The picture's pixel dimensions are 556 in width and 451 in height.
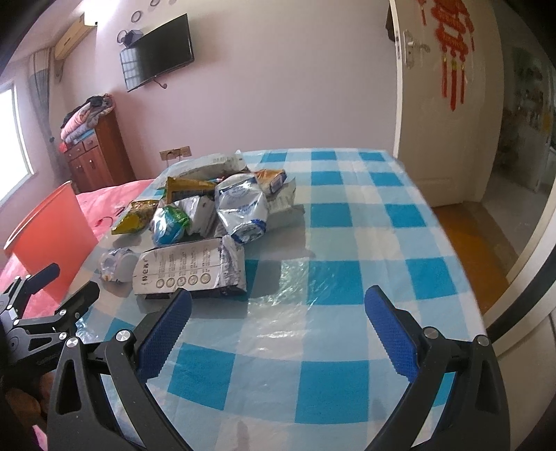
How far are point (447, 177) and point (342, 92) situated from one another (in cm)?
89.2

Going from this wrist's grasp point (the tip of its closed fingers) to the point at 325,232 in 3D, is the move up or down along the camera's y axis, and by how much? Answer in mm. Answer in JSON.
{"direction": "up", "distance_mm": 33}

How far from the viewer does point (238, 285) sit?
20.1cm

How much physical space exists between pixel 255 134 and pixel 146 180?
3.007 ft

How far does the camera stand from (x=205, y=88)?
1.25m

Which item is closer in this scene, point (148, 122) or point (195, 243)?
point (195, 243)

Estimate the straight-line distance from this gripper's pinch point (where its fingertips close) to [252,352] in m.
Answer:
0.09

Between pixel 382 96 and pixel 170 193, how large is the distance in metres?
1.44

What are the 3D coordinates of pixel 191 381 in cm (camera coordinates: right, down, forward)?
(-8.0, 13.9, 14.7)

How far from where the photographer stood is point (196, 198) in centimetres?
26.3

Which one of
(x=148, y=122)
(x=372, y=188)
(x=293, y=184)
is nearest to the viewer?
(x=293, y=184)

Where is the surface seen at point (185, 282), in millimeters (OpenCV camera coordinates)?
(-98, 56, 204)

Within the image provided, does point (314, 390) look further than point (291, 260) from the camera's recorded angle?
No

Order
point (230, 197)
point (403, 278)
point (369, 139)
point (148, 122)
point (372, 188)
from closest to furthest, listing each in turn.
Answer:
1. point (403, 278)
2. point (230, 197)
3. point (372, 188)
4. point (369, 139)
5. point (148, 122)

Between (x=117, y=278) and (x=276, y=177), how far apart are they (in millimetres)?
263

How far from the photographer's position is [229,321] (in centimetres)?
19.5

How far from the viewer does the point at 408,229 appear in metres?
0.26

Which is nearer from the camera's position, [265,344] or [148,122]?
[265,344]

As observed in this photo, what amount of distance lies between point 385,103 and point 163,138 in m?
1.78

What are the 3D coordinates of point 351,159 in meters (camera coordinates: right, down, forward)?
(0.163, -0.159, 0.445)

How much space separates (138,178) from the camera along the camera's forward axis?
1.90 meters

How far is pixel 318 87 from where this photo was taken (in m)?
1.15

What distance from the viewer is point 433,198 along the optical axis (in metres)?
1.15

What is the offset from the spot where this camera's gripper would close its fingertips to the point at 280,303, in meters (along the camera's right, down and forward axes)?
(0.001, 0.038, 0.077)

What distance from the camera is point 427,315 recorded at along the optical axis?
0.540 feet

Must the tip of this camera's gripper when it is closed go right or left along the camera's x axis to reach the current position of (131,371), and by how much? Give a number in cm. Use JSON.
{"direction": "left", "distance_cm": 4.8}

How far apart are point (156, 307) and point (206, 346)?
8.6 centimetres
